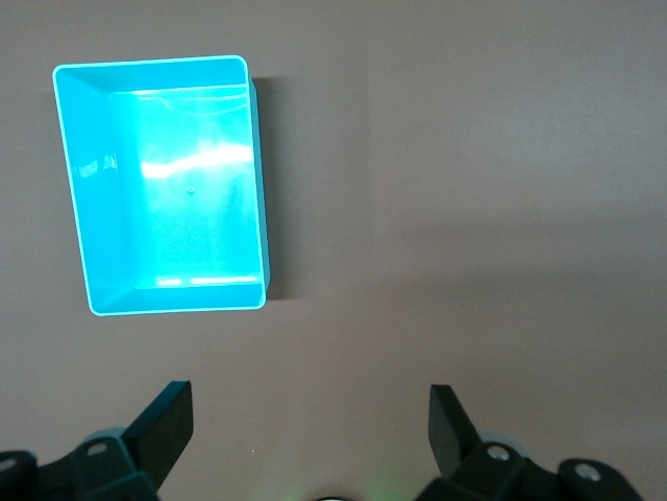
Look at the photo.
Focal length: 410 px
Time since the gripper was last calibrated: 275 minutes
Prompt: Depth to pixel [515, 371], please. Tell me briefly.
Response: Roughly 0.665m.

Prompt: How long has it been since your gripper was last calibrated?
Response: My gripper was last calibrated 275 minutes ago.

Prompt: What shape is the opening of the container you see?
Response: Rectangular with rounded corners

Prompt: What's the distance to pixel [576, 146] from the camera position? Tell me briefly.
Response: That's 0.606m.

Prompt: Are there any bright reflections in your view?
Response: Yes, glare inside the blue container

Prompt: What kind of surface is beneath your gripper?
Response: A plain, smooth greyish-brown surface

Prompt: How far back from the lens is pixel [300, 39]? Tell me briefly.
Response: 0.579m from the camera.

